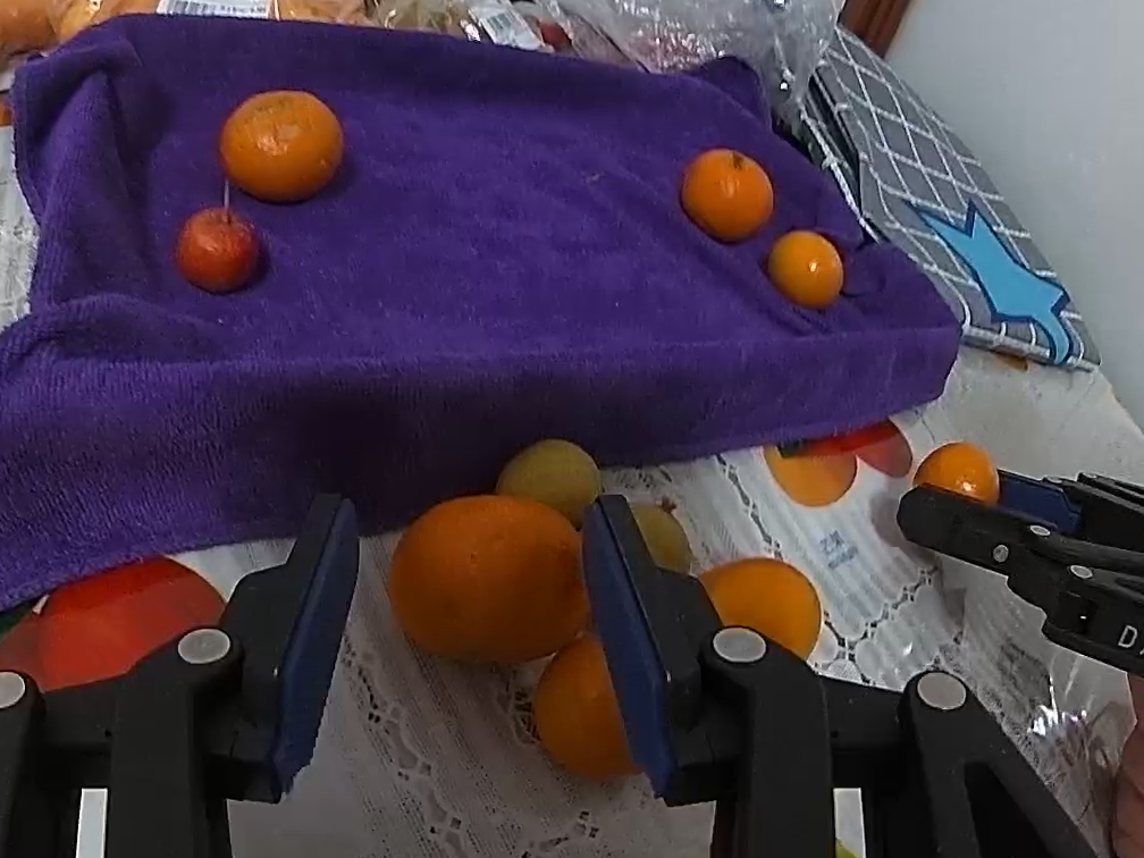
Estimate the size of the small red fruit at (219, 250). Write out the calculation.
True size ≈ 2.3 cm
Opposite edges: (192, 284), (244, 220)
Apparent size = √((244 − 192)² + (284 − 220)²) = 82 px
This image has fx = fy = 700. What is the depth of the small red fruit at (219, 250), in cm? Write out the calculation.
Distance = focal length × true size / apparent size = 700 × 2.3 / 82 = 19.6 cm
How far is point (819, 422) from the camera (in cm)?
21.5
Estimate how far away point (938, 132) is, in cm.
47.4
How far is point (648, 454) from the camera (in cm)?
18.8
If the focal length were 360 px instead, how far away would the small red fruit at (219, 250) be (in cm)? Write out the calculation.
Distance = focal length × true size / apparent size = 360 × 2.3 / 82 = 10.1 cm
